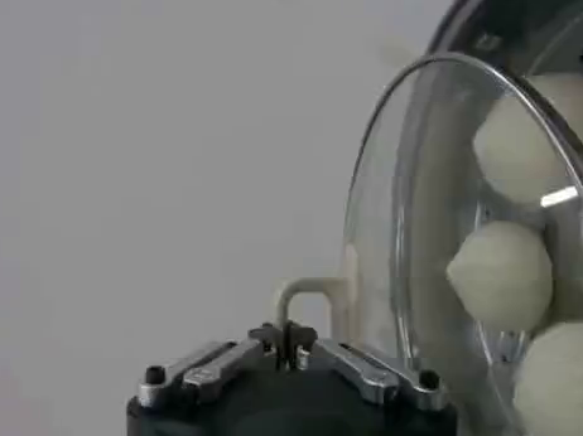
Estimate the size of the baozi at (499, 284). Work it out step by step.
Physical size ≈ 6.8 cm
Edges: (476, 320), (535, 232)
Apparent size = √((535 - 476)² + (320 - 232)²) = 106 px
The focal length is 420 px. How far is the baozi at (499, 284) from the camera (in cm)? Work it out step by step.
Depth = focal length · physical size / apparent size = 420 · 6.8 / 106 = 26.9 cm
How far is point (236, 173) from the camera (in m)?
0.542
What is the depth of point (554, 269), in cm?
24.6
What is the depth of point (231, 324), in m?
0.499
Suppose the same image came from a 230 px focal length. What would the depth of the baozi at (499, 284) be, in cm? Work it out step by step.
Depth = focal length · physical size / apparent size = 230 · 6.8 / 106 = 14.8 cm
